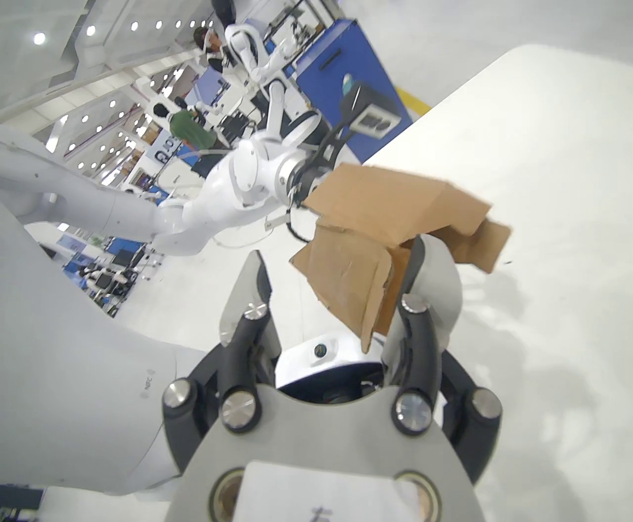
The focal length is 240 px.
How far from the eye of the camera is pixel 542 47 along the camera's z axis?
49.0 cm

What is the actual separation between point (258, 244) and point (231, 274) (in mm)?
437

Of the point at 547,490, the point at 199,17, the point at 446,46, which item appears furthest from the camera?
the point at 199,17

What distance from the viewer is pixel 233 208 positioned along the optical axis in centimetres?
38.1

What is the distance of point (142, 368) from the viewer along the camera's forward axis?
0.31 meters

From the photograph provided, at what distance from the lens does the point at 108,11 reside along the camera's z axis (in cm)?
394.7

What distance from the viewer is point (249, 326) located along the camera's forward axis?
83mm

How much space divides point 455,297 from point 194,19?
812.5cm

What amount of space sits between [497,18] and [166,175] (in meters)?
5.37

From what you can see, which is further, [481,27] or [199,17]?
[199,17]

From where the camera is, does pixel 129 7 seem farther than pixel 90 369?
Yes

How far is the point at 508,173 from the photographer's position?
40.4 cm

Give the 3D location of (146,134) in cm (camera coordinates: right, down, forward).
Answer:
(-417.8, -270.1, 528.7)

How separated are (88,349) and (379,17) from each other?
213.82 inches

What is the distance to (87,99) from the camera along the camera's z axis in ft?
14.04

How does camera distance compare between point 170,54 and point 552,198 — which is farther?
point 170,54

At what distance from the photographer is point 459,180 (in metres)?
0.46

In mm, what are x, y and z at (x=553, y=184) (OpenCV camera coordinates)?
(344, -100, 350)

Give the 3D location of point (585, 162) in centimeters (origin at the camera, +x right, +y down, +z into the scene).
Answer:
(38.5, -13.0, 33.3)

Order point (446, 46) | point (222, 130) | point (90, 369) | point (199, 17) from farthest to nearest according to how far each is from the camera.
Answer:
point (199, 17)
point (222, 130)
point (446, 46)
point (90, 369)

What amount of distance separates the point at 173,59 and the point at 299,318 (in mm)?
7278

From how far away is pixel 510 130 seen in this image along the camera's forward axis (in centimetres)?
44.3

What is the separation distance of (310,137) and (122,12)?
230.34 inches
